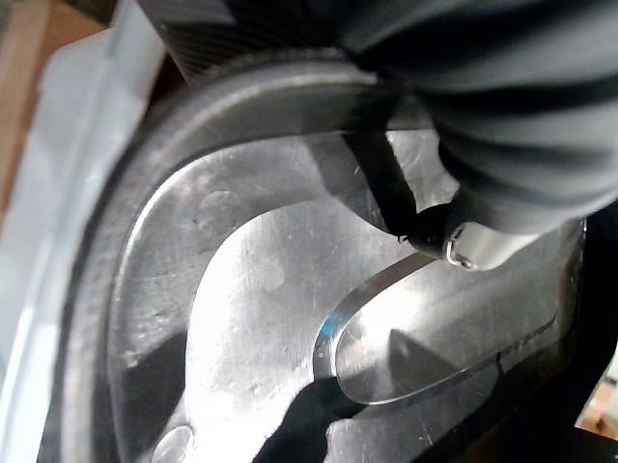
How far apart are point column 268, row 248 and point column 414, row 160 in real space, point to point?
=> about 0.060 m
Please compute the straight-line distance between point column 424, row 362 and point column 463, row 192.
=> about 0.083 m
I'm trying to figure out if point column 369, row 293 or point column 268, row 248 is closer to the camera. Which?
=> point column 268, row 248
what is distance of point column 463, row 192 to the camera
=> about 0.067 m
